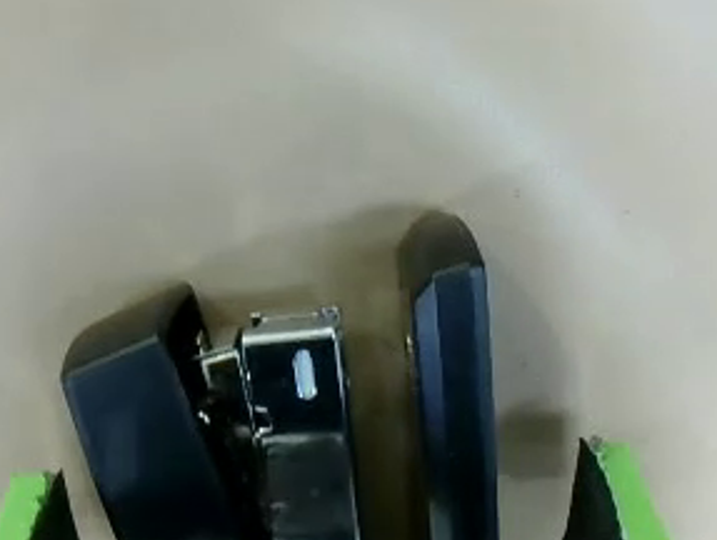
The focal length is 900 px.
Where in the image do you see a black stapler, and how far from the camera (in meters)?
(303,521), 0.129 meters

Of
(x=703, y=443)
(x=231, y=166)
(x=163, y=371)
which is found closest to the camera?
(x=163, y=371)

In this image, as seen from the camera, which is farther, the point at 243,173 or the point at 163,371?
the point at 243,173

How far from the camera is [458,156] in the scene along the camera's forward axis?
143 mm

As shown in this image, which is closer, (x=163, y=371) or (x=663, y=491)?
(x=163, y=371)

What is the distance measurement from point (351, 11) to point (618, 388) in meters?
0.080

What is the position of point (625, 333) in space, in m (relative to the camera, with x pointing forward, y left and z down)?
(0.153, -0.047, 0.011)

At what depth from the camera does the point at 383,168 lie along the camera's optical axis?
0.142 meters

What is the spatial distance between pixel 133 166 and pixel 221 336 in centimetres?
3.1

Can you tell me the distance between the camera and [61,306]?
0.142 meters

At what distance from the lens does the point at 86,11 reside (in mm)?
132

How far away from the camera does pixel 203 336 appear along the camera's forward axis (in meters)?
0.139

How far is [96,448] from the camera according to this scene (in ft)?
0.403

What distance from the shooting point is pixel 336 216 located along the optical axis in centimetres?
14.3

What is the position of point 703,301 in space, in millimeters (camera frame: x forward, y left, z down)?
(154, -62, 6)

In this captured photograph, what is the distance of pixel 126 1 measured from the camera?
132 mm

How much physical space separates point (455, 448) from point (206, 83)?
6.6cm

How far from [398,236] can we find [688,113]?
2.13 inches
